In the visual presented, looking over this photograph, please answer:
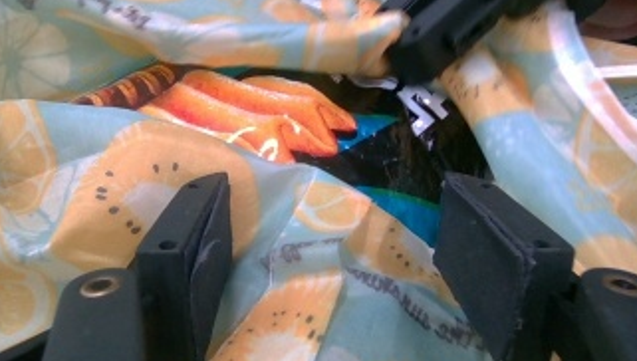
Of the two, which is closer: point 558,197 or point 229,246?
point 229,246

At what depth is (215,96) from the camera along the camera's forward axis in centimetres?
13.6

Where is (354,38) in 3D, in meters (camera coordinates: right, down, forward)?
(0.012, -0.047, 0.142)

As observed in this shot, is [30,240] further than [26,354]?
Yes

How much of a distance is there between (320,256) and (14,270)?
0.062m

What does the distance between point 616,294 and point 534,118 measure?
90 mm

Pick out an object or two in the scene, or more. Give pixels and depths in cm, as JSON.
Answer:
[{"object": "packet", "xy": [270, 114], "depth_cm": 13.3}, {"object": "bag", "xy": [20, 139], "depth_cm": 11.1}]

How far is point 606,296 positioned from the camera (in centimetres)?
6.5

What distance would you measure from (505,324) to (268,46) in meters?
0.103

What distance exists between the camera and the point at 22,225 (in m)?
0.094

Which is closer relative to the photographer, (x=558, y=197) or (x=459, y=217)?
(x=459, y=217)

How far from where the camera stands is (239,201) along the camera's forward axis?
0.097m

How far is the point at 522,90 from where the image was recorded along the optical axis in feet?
0.491

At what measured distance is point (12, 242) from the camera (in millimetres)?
89

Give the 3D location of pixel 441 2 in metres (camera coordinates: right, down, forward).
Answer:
(0.041, -0.060, 0.146)

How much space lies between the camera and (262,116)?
0.133m

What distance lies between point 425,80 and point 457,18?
0.071ft

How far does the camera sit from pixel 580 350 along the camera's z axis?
6.7cm
